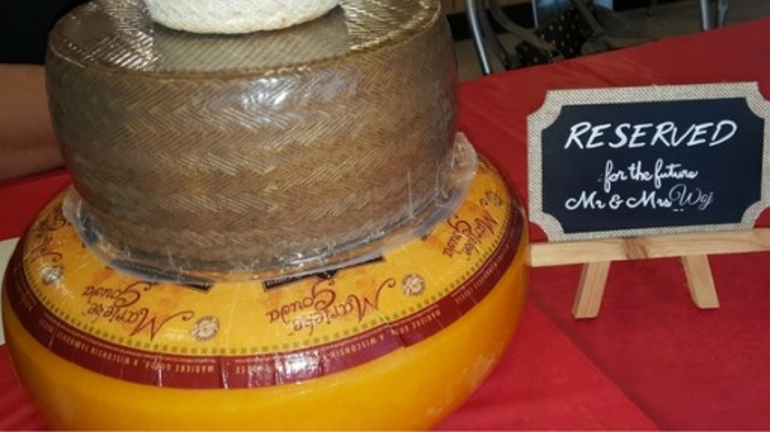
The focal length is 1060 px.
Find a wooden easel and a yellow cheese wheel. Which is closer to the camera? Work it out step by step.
Wooden easel: at (650, 250), depth: about 79.5 cm
Yellow cheese wheel: at (268, 333), depth: about 62.1 cm
Comparison: 62.1 < 79.5
Closer: yellow cheese wheel
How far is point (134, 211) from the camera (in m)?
0.64
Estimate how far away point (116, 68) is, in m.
0.61
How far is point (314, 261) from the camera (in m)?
0.66
